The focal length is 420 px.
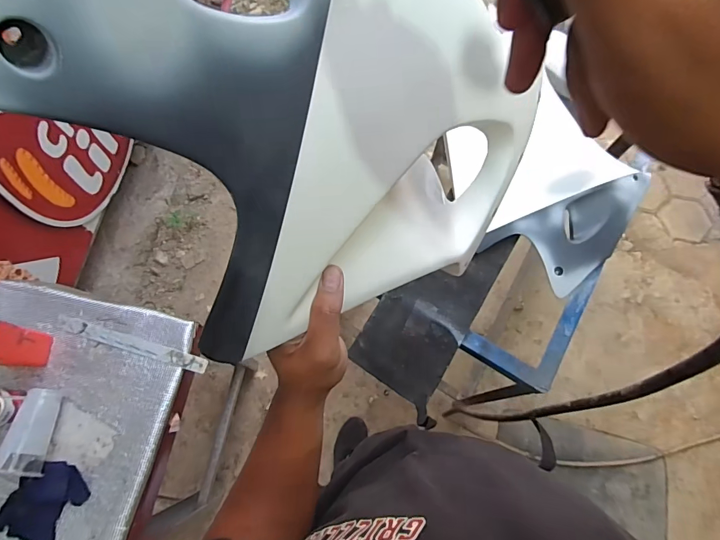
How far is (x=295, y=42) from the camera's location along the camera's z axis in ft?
0.83

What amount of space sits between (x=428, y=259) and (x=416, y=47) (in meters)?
0.23

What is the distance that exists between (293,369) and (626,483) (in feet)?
5.19

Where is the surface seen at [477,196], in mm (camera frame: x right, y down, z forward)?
(152, -95, 543)

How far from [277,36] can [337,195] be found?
11.6 cm

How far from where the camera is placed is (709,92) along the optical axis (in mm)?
115

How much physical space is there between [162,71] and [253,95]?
53 millimetres

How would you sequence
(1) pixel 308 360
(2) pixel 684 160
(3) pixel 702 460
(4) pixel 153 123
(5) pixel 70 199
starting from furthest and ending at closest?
(3) pixel 702 460 > (5) pixel 70 199 > (1) pixel 308 360 > (4) pixel 153 123 > (2) pixel 684 160

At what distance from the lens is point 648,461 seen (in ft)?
4.77

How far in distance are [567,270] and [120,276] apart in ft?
5.06

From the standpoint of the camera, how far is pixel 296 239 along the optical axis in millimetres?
305

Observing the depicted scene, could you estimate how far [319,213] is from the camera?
12.28 inches

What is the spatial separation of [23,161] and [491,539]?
140.3cm

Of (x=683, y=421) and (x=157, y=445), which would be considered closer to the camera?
(x=157, y=445)

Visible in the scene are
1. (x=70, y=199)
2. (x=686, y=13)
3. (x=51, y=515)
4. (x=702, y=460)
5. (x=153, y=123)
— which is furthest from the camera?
(x=702, y=460)

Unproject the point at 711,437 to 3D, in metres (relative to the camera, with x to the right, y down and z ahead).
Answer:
(1.259, 0.598, 1.517)

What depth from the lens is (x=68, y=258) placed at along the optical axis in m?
1.36

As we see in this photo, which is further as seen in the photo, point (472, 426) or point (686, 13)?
point (472, 426)

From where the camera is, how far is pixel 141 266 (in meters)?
1.65

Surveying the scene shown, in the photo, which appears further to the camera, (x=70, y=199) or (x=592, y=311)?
(x=592, y=311)

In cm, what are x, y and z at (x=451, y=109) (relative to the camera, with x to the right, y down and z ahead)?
(8.7, -15.3, 39.9)

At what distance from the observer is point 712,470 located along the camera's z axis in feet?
4.89

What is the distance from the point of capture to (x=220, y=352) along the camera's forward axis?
29.2cm
